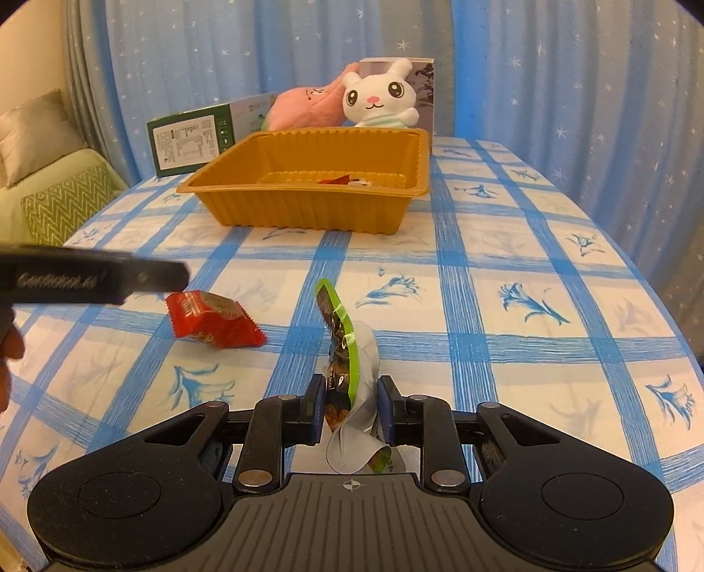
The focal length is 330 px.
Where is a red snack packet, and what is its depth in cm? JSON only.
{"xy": [214, 318], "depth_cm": 20.2}
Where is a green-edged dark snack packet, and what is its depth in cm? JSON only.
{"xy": [343, 370], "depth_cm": 13.7}
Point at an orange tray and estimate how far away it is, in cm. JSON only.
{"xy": [269, 189], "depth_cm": 29.8}
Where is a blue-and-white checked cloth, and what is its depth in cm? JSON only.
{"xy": [497, 292], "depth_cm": 25.8}
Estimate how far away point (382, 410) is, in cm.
11.2
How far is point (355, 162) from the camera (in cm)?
44.7
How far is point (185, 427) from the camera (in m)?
0.077
